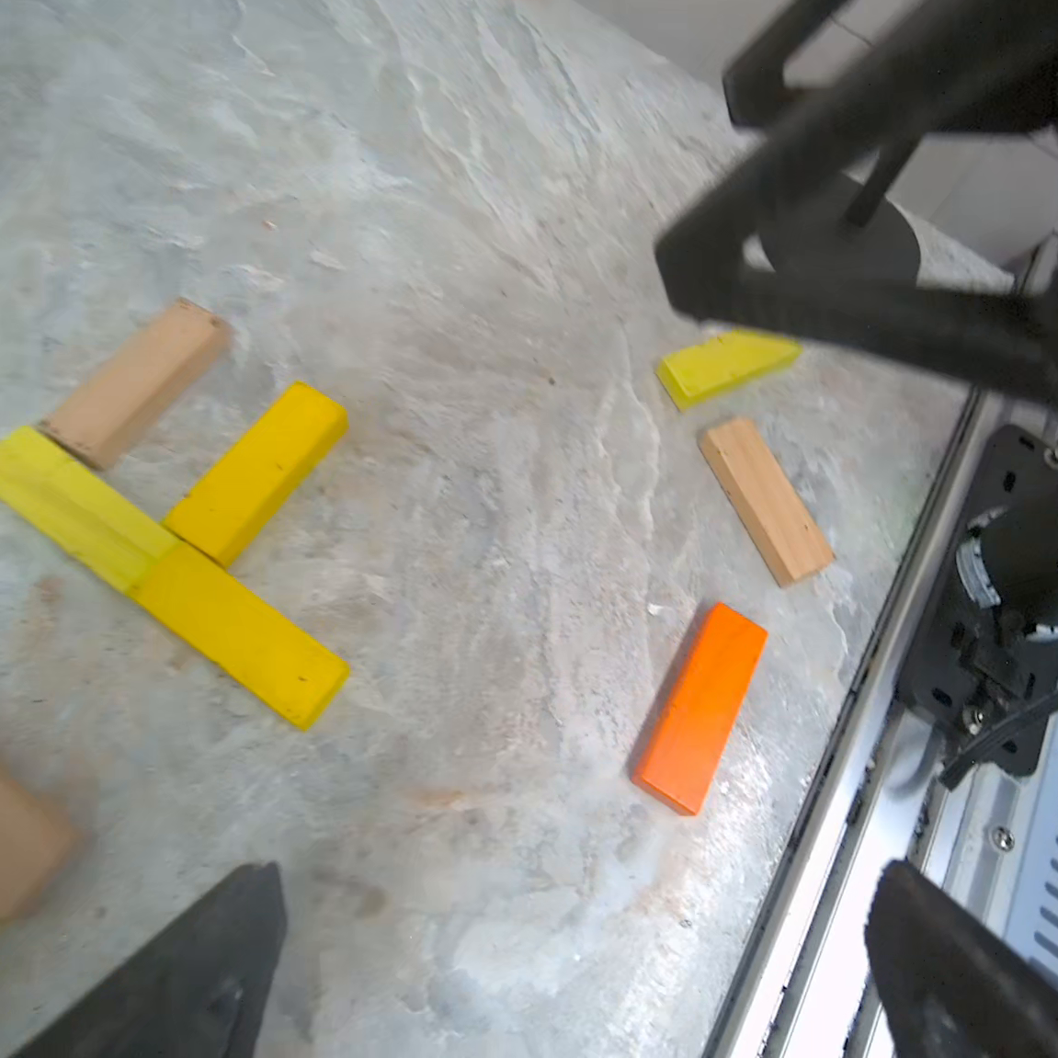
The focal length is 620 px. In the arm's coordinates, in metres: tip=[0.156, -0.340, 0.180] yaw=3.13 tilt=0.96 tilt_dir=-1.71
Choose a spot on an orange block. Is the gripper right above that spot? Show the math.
Orange block: pixel (676, 768)
Spot straight below the gripper: (497, 877)
Gap right in the picture: about 0.075 m
Gap up in the picture: about 0.038 m
Picture right, in the arm's axes = (cos(yaw), sin(yaw)) = (cos(3.13), sin(3.13)) = (-1.000, 0.012)
Picture up, in the arm's axes = (-sin(yaw), cos(yaw)) = (-0.012, -1.000)
Move = gap right * picture right + gap up * picture up = 0.075 * (-1.000, 0.012) + 0.038 * (-0.012, -1.000) = (-0.075, -0.037) m
Goal = tip + move = (0.156, -0.340) + (-0.075, -0.037) = (0.081, -0.377) m
Length of the move = sqrt((-0.075)^2 + (-0.037)^2) = 0.084 m
Lined up (within 0.02 m)? 0.084 >= 0.02, so no
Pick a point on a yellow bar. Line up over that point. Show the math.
Yellow bar: pixel (191, 592)
Spot straight below the gripper: (497, 877)
Gap right in the picture: about -0.132 m
Gap up in the picture: about 0.099 m
Picture right, in the arm's axes = (cos(yaw), sin(yaw)) = (cos(3.13), sin(3.13)) = (-1.000, 0.012)
Picture up, in the arm's axes = (-sin(yaw), cos(yaw)) = (-0.012, -1.000)
Move = gap right * picture right + gap up * picture up = -0.132 * (-1.000, 0.012) + 0.099 * (-0.012, -1.000) = (0.131, -0.101) m
Goal = tip + move = (0.156, -0.340) + (0.131, -0.101) = (0.287, -0.441) m
Length of the move = sqrt(0.131^2 + (-0.101)^2) = 0.165 m
Lined up before the move (within 0.02 m)? 0.165 >= 0.02, so no
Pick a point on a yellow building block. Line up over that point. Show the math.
Yellow building block: pixel (26, 470)
Spot straight below the gripper: (497, 877)
Gap right in the picture: about -0.209 m
Gap up in the picture: about 0.147 m
Picture right, in the arm's axes = (cos(yaw), sin(yaw)) = (cos(3.13), sin(3.13)) = (-1.000, 0.012)
Picture up, in the arm's axes = (-sin(yaw), cos(yaw)) = (-0.012, -1.000)
Move = gap right * picture right + gap up * picture up = -0.209 * (-1.000, 0.012) + 0.147 * (-0.012, -1.000) = (0.207, -0.150) m
Goal = tip + move = (0.156, -0.340) + (0.207, -0.150) = (0.363, -0.490) m
Length of the move = sqrt(0.207^2 + (-0.150)^2) = 0.256 m
Lined up before the move (within 0.02 m)? 0.256 >= 0.02, so no
